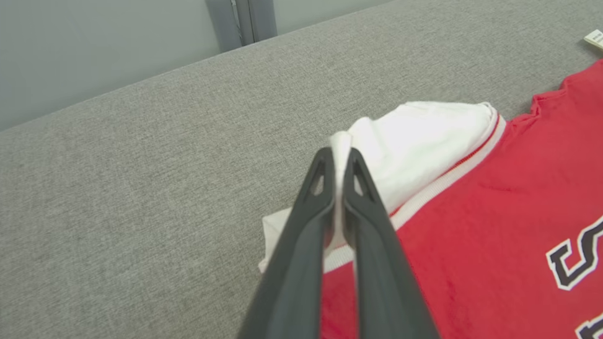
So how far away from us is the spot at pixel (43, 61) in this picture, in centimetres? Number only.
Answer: 45.0
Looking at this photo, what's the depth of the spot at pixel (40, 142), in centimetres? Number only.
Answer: 21.2
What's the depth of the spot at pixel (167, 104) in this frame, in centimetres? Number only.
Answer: 22.4
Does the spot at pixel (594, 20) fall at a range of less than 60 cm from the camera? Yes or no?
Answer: Yes.
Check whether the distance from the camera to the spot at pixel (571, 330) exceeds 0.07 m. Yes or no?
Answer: Yes.
